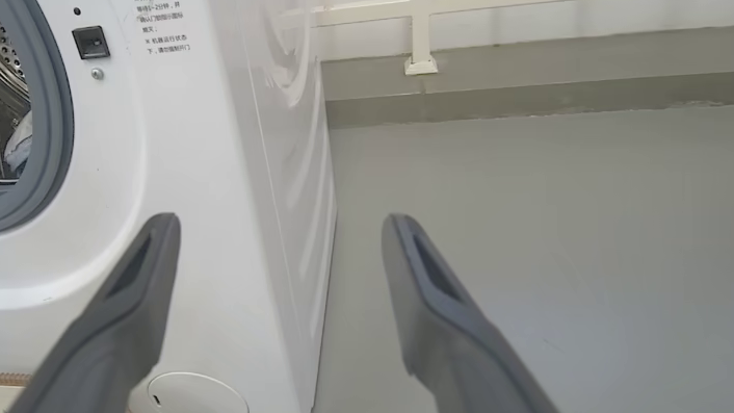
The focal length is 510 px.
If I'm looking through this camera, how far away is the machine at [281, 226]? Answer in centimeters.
Roughly 44.9 cm from the viewpoint.
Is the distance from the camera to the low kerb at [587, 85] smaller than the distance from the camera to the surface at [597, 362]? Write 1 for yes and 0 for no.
0
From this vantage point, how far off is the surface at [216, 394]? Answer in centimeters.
It's 51.5 cm away.
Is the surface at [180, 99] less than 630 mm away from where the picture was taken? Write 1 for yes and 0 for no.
1
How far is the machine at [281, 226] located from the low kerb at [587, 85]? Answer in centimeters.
It's about 80.5 cm.
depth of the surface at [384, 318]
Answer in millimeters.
I'd estimate 703 mm.
